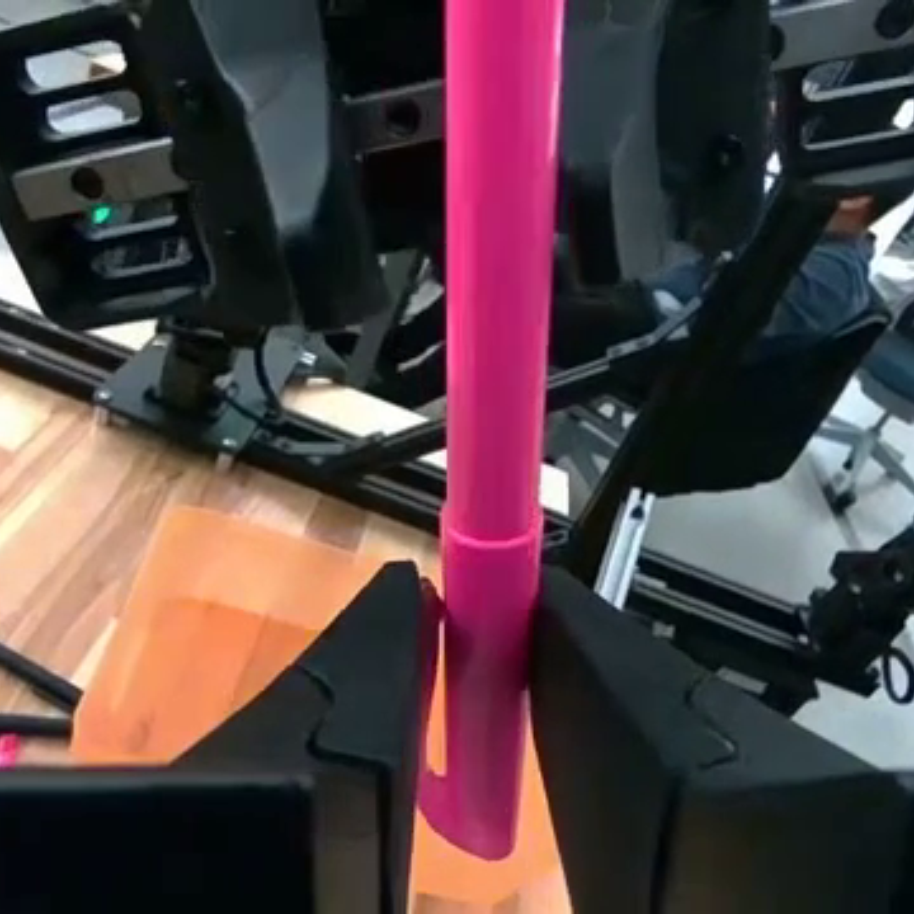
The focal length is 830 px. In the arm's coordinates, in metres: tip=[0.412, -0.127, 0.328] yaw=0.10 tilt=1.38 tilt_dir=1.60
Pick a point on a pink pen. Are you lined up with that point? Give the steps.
Pink pen: pixel (493, 333)
Going straight down, the gripper lands: below the picture
Gap right in the picture ≈ -0.016 m
Gap up in the picture ≈ -0.006 m, ignoring height (the point only appears above the landing spot because of the viewpoint)
Picture right, in the arm's axes = (cos(yaw), sin(yaw)) = (cos(0.10), sin(0.10)) = (0.995, 0.100)
Picture up, in the arm's axes = (-sin(yaw), cos(yaw)) = (-0.100, 0.995)
Move = gap right × picture right + gap up × picture up = -0.016 × (0.995, 0.100) + (-0.006) × (-0.100, 0.995) = (-0.015, -0.008) m
Target = tip + move = (0.412, -0.127) + (-0.015, -0.008) = (0.397, -0.135) m
Length of the move = √((-0.015)² + (-0.008)²) = 0.017 m
Lined up (within 0.02 m)? 0.017 < 0.02, so yes
